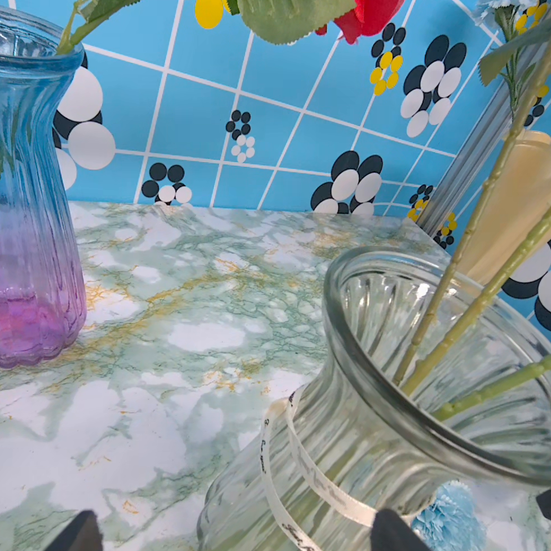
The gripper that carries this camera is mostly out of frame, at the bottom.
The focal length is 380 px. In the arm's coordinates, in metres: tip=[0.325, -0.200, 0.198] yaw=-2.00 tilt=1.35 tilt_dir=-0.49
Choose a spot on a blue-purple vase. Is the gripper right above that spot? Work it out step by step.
Blue-purple vase: pixel (9, 231)
Going straight down, the gripper lands: below the image
Gap right in the image ~ -0.137 m
Gap up in the image ~ 0.189 m
Image right, in the arm's axes = (cos(yaw), sin(yaw)) = (cos(-2.00), sin(-2.00)) = (-0.416, -0.909)
Image up, in the arm's axes = (-sin(yaw), cos(yaw)) = (0.909, -0.416)
Move = gap right * image right + gap up * image up = -0.137 * (-0.416, -0.909) + 0.189 * (0.909, -0.416) = (0.229, 0.046) m
New position = tip + move = (0.325, -0.200) + (0.229, 0.046) = (0.554, -0.154) m
Length of the move = sqrt(0.229**2 + 0.046**2) = 0.234 m
Lined up (within 0.02 m)? 0.234 >= 0.02, so no
